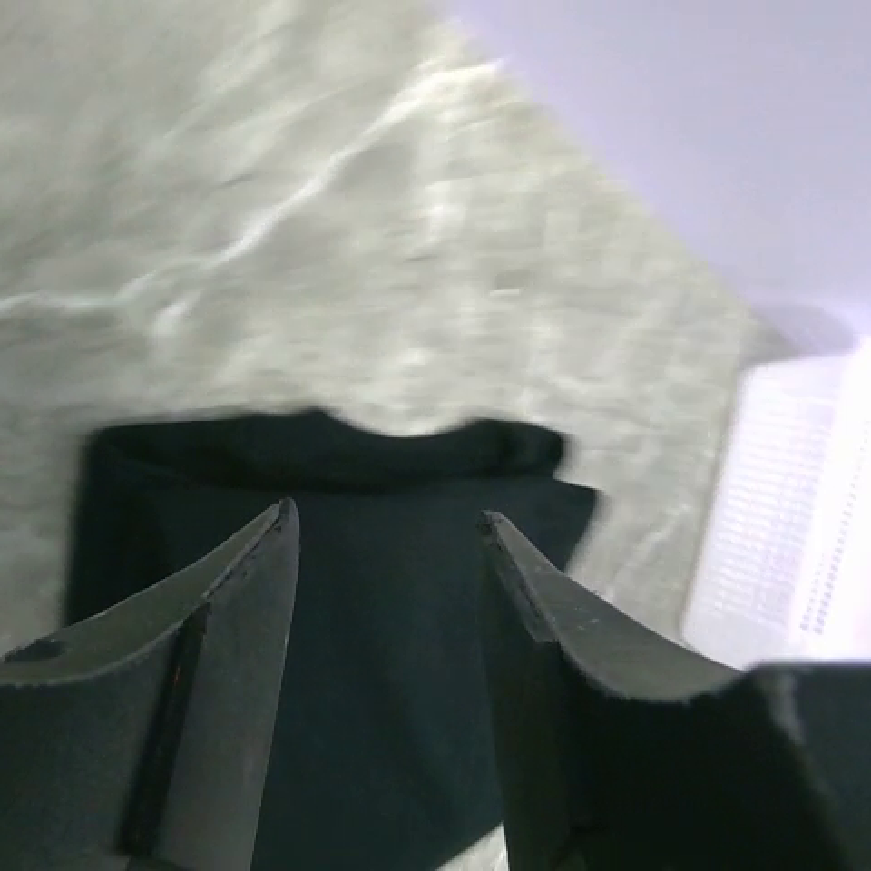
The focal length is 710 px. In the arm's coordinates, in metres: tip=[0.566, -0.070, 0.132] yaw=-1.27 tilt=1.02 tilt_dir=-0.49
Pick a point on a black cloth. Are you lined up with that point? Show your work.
Black cloth: at (383, 781)
Spot straight below the gripper: (115, 435)
Offset right in the picture: about 0.109 m
Offset up in the picture: about -0.187 m
Picture right, in the arm's axes = (cos(yaw), sin(yaw)) = (cos(-1.27), sin(-1.27)) = (0.296, -0.955)
Picture up, in the arm's axes = (-sin(yaw), cos(yaw)) = (0.955, 0.296)
Move = offset right * picture right + offset up * picture up = 0.109 * (0.296, -0.955) + (-0.187) * (0.955, 0.296) = (-0.146, -0.159) m
Goal = tip + move = (0.566, -0.070) + (-0.146, -0.159) = (0.420, -0.229) m
Length of the move = sqrt((-0.146)^2 + (-0.159)^2) = 0.216 m
Lined up (within 0.02 m)? 0.216 >= 0.02, so no
